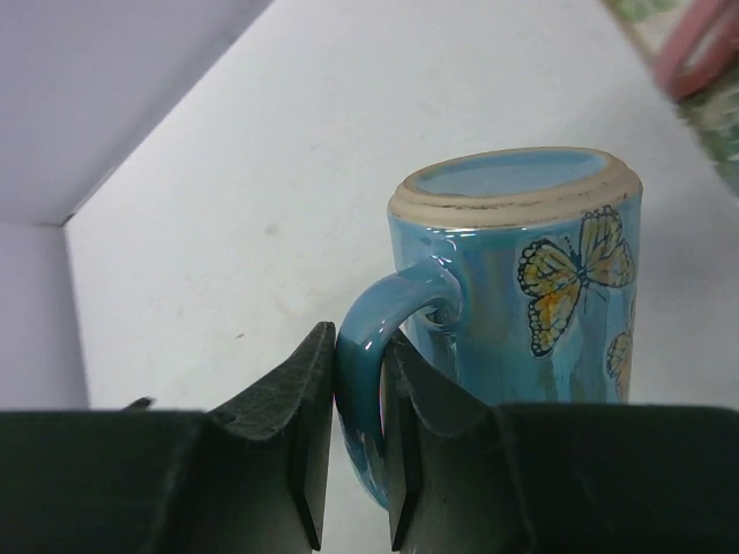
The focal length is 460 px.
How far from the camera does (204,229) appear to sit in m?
0.58

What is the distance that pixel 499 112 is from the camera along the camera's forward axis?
1.182 ft

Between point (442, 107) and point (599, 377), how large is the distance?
305 mm

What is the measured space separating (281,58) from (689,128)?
0.41 meters

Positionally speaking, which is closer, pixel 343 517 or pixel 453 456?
pixel 453 456

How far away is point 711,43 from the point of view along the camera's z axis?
0.26 meters

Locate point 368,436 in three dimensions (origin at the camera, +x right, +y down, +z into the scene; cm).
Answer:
(0.0, 4.5, 12.5)

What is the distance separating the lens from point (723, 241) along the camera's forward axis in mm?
273

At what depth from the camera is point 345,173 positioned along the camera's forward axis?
1.468ft

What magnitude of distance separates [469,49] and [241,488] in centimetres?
40.8

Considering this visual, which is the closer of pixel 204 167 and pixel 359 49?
pixel 359 49

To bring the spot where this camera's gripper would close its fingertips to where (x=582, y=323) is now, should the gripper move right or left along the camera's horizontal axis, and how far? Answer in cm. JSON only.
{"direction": "right", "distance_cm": 6.6}

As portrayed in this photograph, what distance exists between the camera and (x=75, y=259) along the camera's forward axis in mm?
790

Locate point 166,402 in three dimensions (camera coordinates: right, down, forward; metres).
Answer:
(-0.269, 0.170, 0.605)

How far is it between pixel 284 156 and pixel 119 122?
12.98 inches

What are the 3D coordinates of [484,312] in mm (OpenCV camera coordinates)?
(34, 11, 133)

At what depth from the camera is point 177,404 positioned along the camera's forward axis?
59.1 cm

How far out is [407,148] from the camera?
408 mm

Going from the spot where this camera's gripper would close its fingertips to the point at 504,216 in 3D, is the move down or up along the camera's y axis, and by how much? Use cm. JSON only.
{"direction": "up", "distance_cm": 3.5}

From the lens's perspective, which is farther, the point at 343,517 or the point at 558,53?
the point at 343,517

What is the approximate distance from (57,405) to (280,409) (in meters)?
0.84

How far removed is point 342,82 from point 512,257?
0.39m

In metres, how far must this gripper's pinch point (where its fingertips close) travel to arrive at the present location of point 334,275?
0.30

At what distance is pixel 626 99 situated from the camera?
307 millimetres

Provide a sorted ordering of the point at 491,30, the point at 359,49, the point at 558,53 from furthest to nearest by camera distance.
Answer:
the point at 359,49, the point at 491,30, the point at 558,53

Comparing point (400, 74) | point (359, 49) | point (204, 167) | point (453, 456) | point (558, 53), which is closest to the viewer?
point (453, 456)

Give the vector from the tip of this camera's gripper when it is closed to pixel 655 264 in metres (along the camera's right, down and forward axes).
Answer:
(0.190, -0.025, 0.143)
